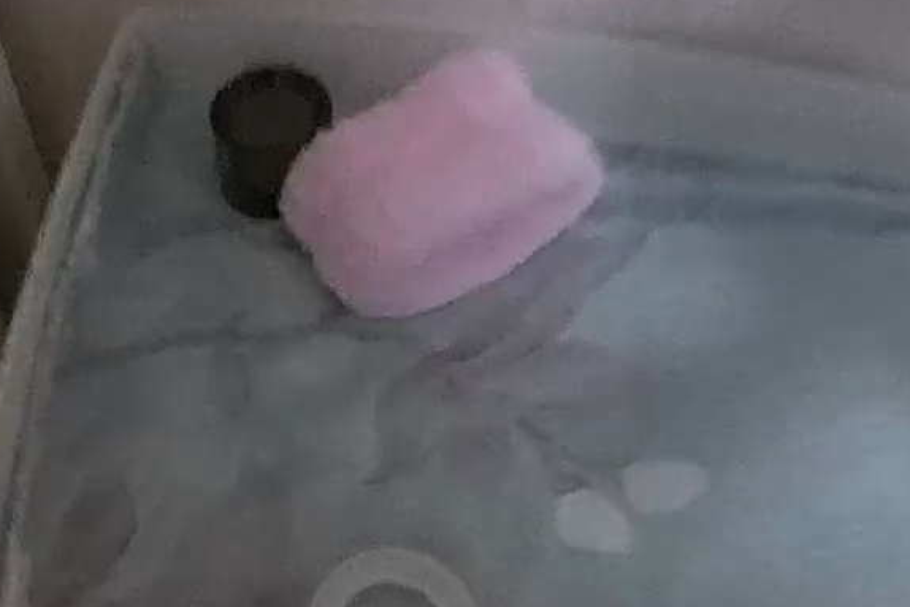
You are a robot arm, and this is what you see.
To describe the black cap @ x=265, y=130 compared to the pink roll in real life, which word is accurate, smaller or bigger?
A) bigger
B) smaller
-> B
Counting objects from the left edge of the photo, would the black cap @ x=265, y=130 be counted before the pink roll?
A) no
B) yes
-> B
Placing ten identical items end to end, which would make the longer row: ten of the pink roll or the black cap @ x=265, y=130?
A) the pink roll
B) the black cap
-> A
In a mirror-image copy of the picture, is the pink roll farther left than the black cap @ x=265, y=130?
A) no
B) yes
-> B
